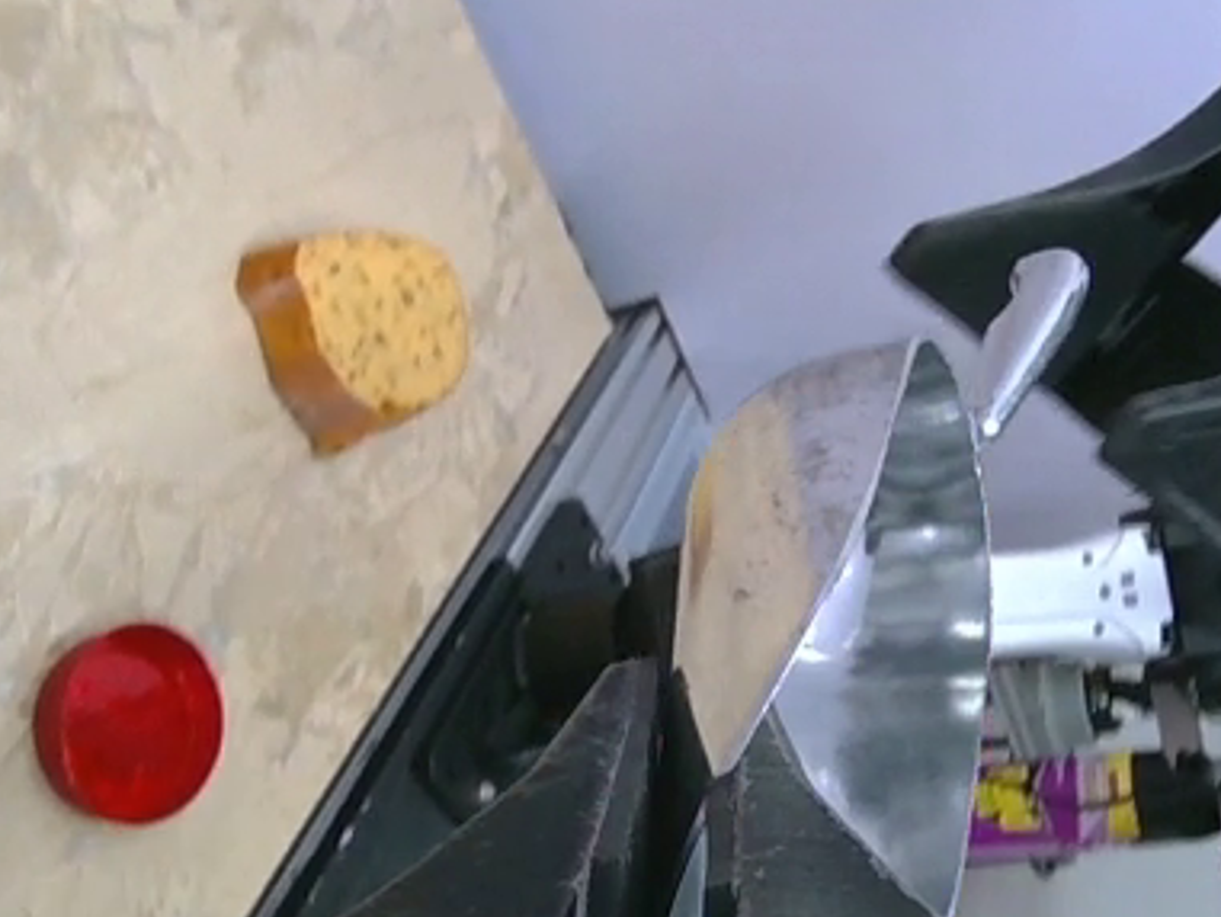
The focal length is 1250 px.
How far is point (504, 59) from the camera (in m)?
0.748
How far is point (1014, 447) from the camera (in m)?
0.843
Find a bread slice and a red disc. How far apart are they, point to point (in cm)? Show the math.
Bread slice: pixel (357, 309), depth ≈ 52.1 cm
Red disc: pixel (129, 719), depth ≈ 40.8 cm
Offset across the image ≈ 15.5 cm
Depth offset = 52.1 − 40.8 = 11.3 cm
Straight-line distance = √(offset across the image² + depth offset²) = √(15.5² + 11.3²) = 19.2 cm
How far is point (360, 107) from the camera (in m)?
0.587
